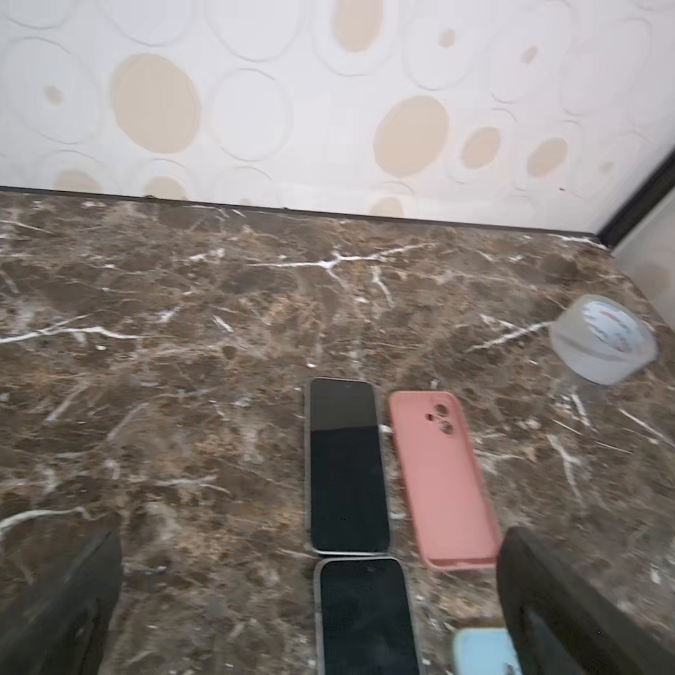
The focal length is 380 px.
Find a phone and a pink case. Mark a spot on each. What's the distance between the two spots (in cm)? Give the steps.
Phone: pixel (346, 476), depth: about 32.7 cm
Pink case: pixel (455, 523), depth: about 32.5 cm
Difference across the image: about 10.1 cm
Depth difference = 32.7 - 32.5 = 0.2 cm
Total distance = sqrt(difference across the image^2 + depth difference^2) = sqrt(10.1^2 + 0.2^2) = 10.1 cm
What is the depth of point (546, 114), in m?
0.52
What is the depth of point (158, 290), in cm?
41.8
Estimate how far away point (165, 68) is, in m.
0.43
